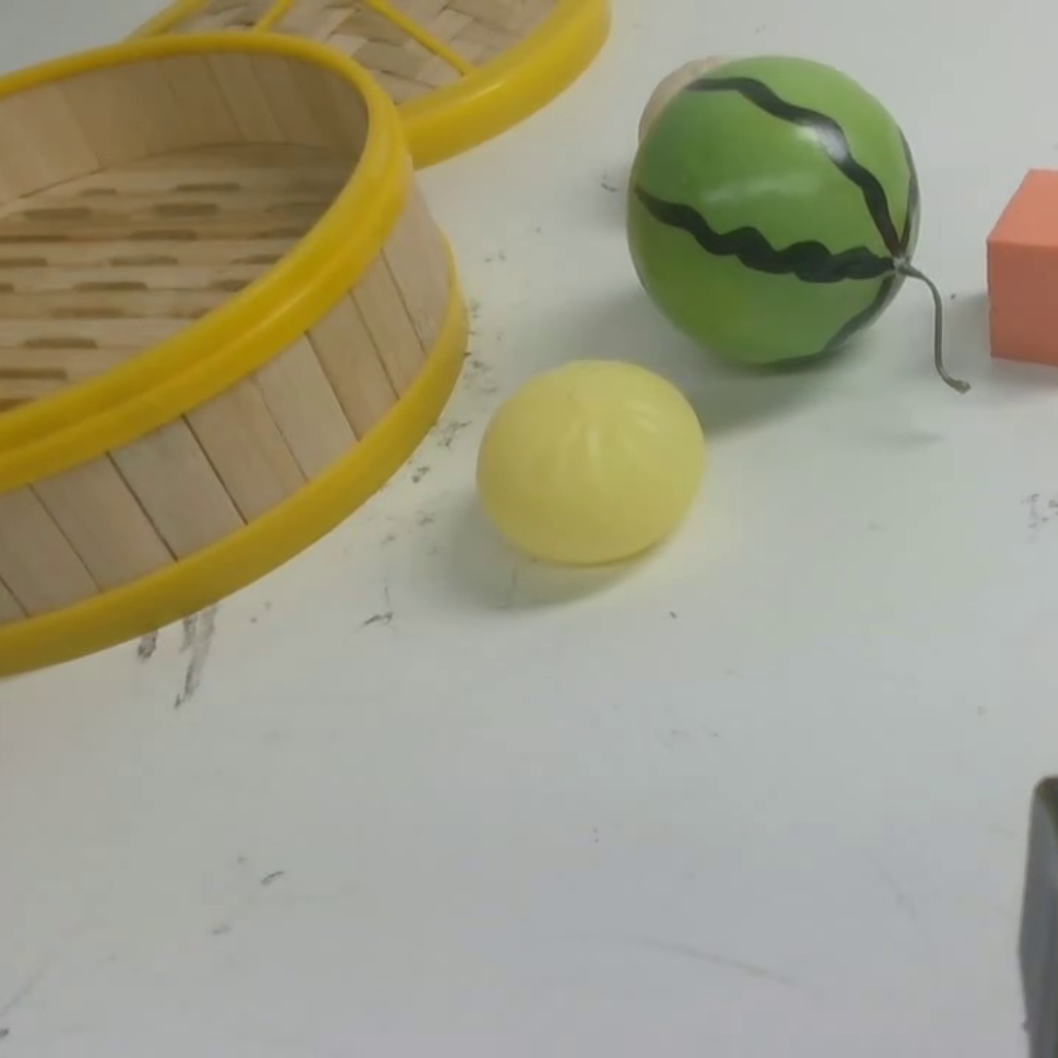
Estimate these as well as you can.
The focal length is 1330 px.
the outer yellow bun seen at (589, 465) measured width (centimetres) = 5.4
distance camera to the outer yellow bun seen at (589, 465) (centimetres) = 30.9
